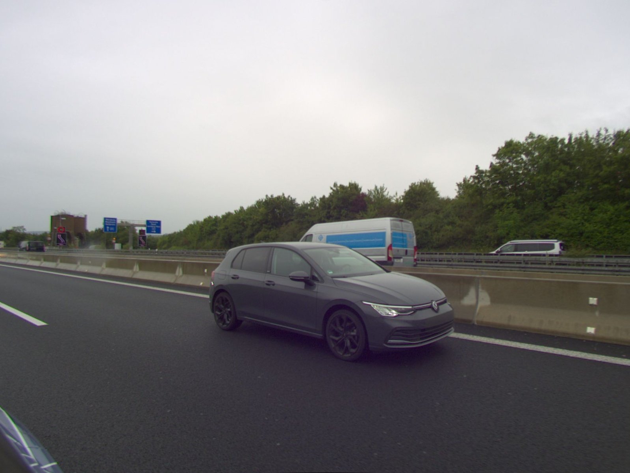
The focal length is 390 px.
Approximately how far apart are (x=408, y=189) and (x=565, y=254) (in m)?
39.8

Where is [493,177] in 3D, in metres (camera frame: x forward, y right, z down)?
(45.55, 21.04, -6.76)

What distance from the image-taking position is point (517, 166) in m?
47.8

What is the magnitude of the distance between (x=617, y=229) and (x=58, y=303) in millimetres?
42830

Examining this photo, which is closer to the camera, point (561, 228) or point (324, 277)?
point (324, 277)

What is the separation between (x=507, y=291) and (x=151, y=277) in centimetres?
1283

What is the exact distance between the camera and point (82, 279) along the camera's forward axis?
1721 cm

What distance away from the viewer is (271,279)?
581 cm

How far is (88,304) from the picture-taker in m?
9.79

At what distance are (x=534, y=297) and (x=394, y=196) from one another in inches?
2368

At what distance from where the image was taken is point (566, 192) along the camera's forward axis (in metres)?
40.0

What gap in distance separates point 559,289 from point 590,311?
0.49 m

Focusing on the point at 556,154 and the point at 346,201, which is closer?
the point at 556,154

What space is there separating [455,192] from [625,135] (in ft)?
76.5

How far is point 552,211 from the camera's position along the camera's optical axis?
40270 millimetres

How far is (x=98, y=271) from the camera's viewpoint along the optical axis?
1886cm

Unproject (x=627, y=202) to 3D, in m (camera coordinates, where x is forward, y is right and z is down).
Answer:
(34.63, 28.40, -2.98)

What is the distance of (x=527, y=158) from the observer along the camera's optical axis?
43330mm

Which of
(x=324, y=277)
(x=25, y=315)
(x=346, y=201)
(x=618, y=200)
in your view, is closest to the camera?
(x=324, y=277)

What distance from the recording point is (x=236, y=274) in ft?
19.6

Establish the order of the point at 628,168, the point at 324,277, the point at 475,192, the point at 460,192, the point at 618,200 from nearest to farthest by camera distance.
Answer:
the point at 324,277, the point at 628,168, the point at 618,200, the point at 475,192, the point at 460,192

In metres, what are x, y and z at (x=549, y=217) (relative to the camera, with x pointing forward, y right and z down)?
(40.50, 24.68, -1.96)

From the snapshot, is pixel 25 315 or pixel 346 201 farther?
pixel 346 201
